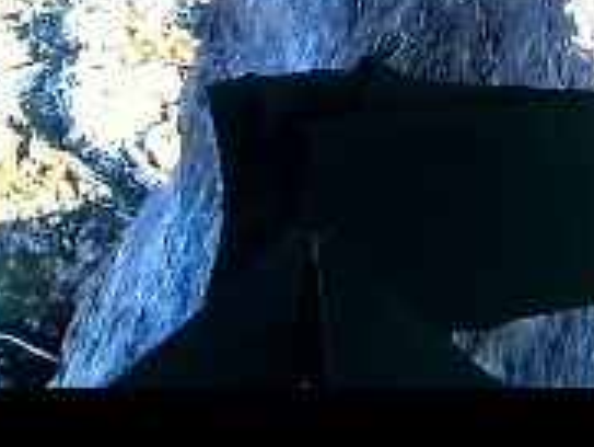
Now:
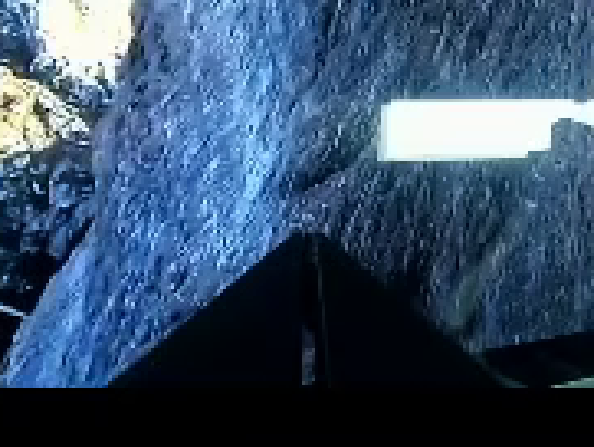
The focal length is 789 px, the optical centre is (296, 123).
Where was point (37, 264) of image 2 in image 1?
[64, 311]
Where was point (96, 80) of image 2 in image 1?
[119, 152]
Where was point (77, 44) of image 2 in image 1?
[103, 122]
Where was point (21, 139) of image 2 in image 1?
[54, 201]
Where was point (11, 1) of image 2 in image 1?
[49, 87]
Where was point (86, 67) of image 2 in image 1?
[111, 142]
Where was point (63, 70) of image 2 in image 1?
[92, 144]
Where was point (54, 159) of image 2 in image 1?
[82, 219]
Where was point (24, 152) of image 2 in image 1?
[57, 212]
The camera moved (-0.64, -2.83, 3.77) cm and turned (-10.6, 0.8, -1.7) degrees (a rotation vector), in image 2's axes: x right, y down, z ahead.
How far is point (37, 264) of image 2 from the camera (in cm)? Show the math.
Same point in image 1: (64, 311)
Lens distortion: small
With the camera's turn undone = (64, 311) rotated by (10.6, -0.8, 1.7) degrees = (55, 155)
Shift in y = 155 - 264 = -109 px
Pixels from centre = 155 - 123 = 32 px
Depth = (focal length * move down - pixels from centre * move ahead) / shift = (789 * (-2.83) - 32 * 3.77) / (-109) = (-2232.87 - 120.64) / (-109) = -2353.51 / (-109) = 21.6 cm
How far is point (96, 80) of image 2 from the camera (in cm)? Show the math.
Same point in image 1: (119, 152)
Lens distortion: small
With the camera's turn undone = (119, 152) rotated by (10.6, -0.8, 1.7) degrees = (107, -1)
Shift in y = -1 - 80 = -81 px
Pixels from centre = -1 - 123 = -124 px
Depth = (focal length * move down - pixels from centre * move ahead) / shift = (789 * (-2.83) - (-124) * 3.77) / (-81) = (-2232.87 - (-467.48)) / (-81) = -1765.39 / (-81) = 21.8 cm
